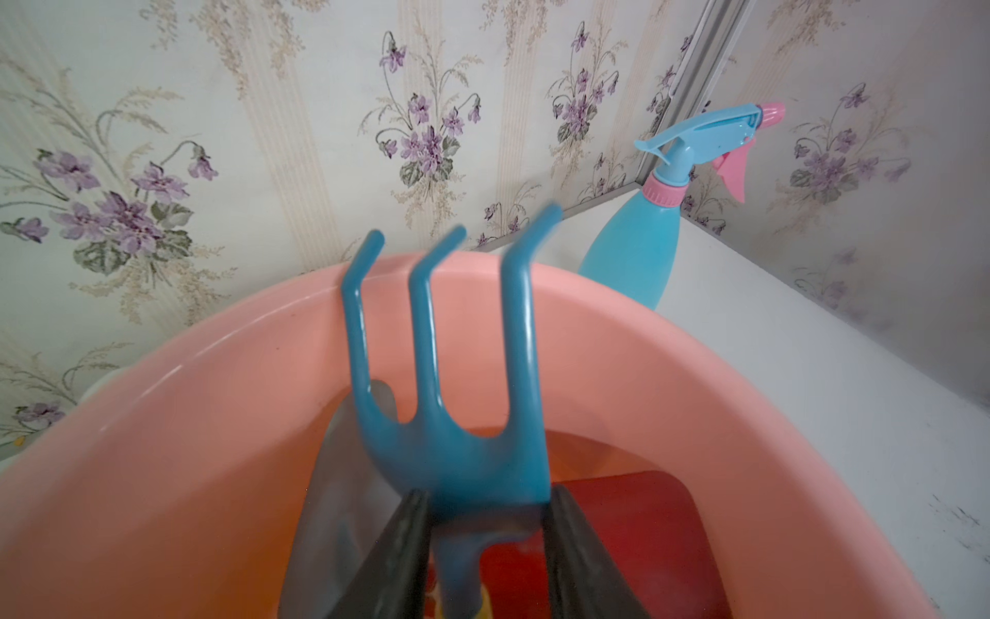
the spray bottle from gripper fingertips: 258 mm
